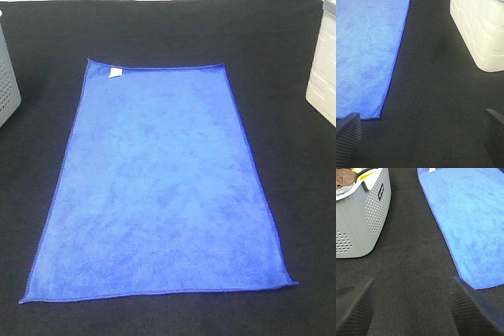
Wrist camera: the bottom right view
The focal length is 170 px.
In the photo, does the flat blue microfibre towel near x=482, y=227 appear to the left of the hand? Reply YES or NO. NO.
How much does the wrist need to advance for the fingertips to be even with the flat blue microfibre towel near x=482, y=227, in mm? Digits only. 381
